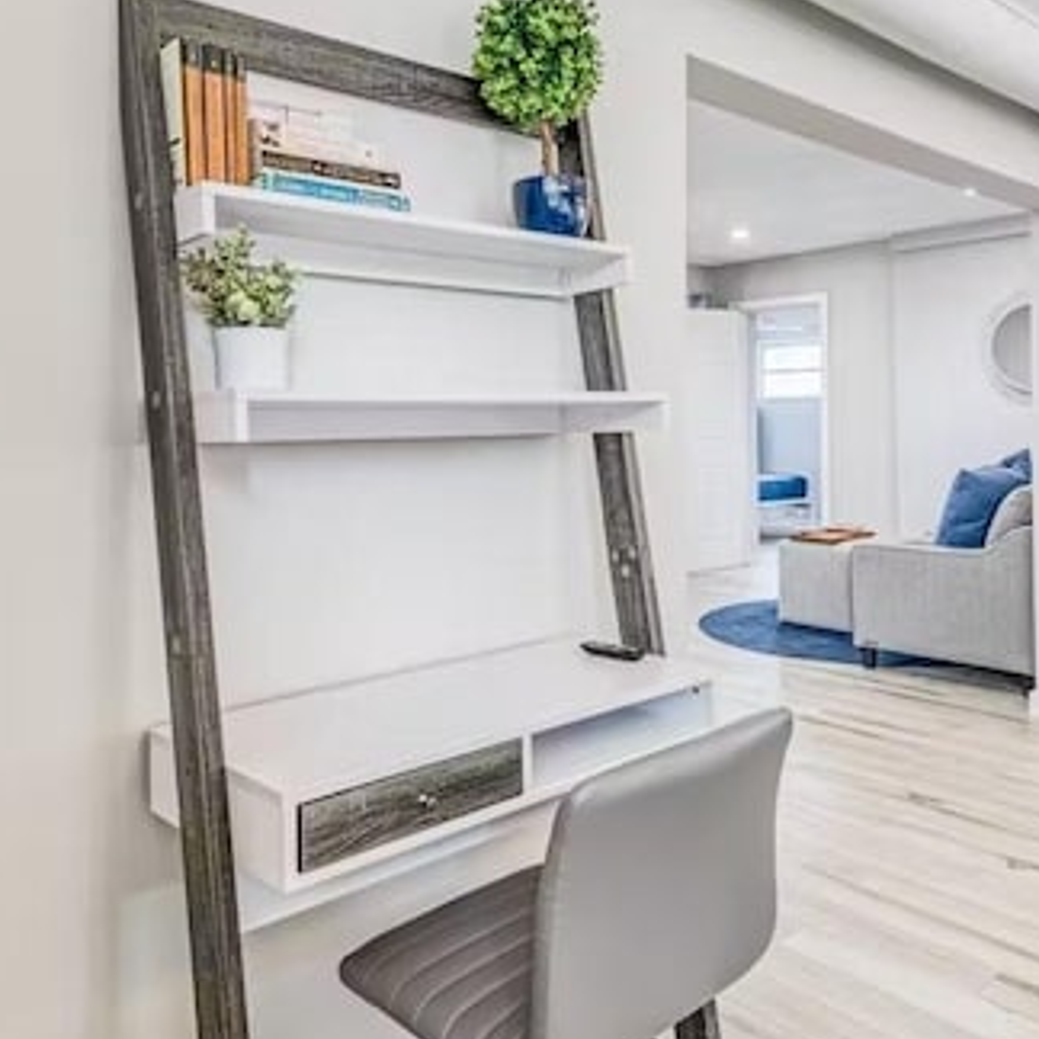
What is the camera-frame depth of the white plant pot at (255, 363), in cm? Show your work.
Edge pixels: (214, 359), (289, 359)
Real span across the view: about 10.7 cm
Span in pixels = 289 - 214 = 75 px
Focal length: about 1050 px
Depth = focal length * real span / span in pixels = 1050 * 10.7 / 75 = 149.8 cm
